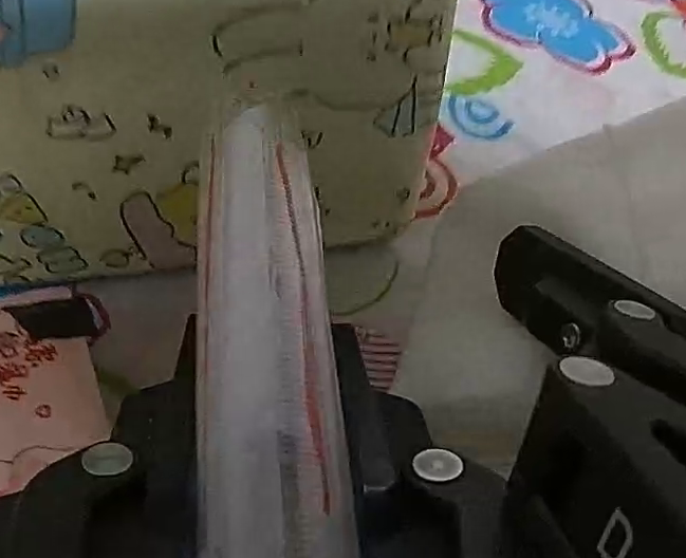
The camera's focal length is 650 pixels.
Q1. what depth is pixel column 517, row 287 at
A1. 13.0 cm.

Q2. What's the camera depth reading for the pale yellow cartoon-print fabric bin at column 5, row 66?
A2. 11.2 cm.

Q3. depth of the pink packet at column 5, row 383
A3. 12.8 cm.

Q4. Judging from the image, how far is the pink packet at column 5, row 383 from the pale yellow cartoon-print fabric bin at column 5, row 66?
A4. 6.8 cm.

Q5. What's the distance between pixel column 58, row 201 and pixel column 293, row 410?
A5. 9.9 cm.

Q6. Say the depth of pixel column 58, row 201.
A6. 14.6 cm.

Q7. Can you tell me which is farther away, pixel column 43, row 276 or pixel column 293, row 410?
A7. Pixel column 43, row 276.

